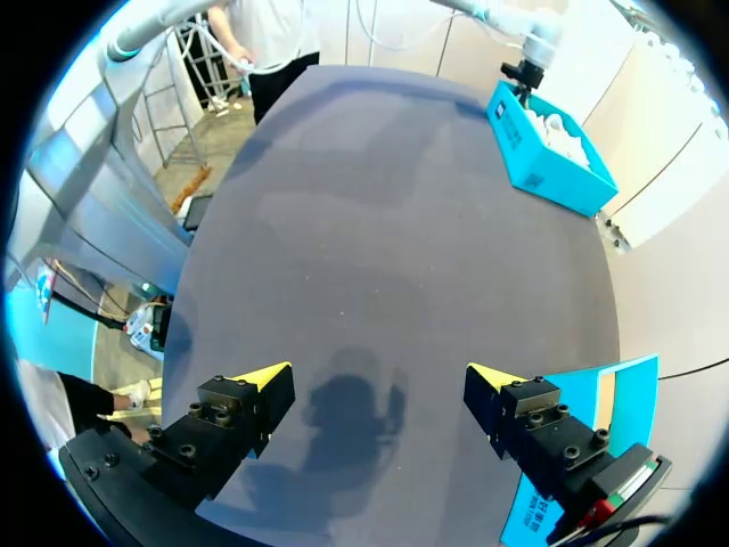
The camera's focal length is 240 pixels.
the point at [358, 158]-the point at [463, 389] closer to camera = point at [463, 389]
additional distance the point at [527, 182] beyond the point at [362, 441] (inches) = 6.3
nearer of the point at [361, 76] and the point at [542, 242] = point at [542, 242]
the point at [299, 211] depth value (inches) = 15.3
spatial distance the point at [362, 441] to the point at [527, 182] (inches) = 23.4
